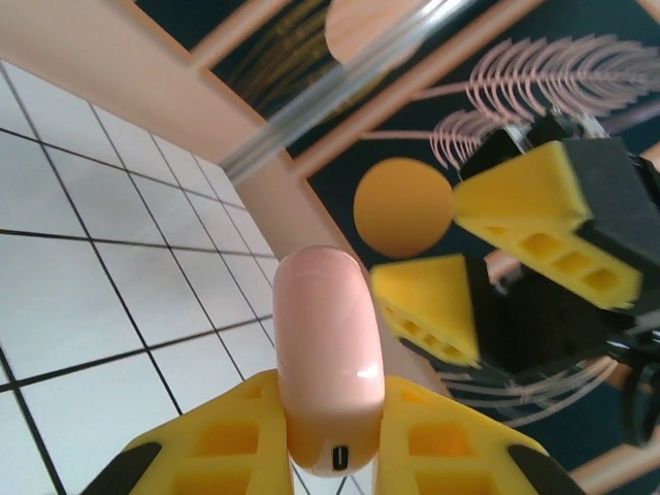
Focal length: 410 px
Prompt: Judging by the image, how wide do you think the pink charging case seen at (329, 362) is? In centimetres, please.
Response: Somewhere near 2.0 cm.

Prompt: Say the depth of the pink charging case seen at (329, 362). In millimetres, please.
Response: The camera is 72 mm from the pink charging case seen at (329, 362).

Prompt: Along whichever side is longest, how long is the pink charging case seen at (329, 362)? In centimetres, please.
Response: About 4.4 cm.

